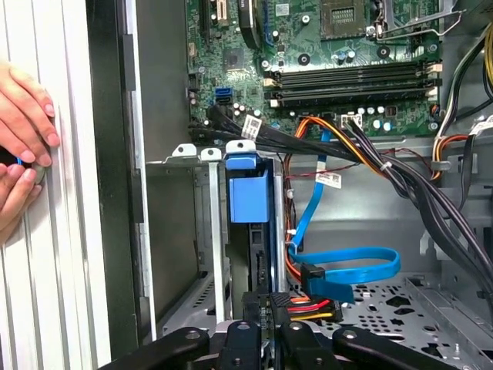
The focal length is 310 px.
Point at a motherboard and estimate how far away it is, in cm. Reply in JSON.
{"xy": [281, 62], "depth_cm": 30.6}
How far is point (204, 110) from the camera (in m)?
0.321
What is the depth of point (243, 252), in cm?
18.6
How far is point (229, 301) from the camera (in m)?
0.191
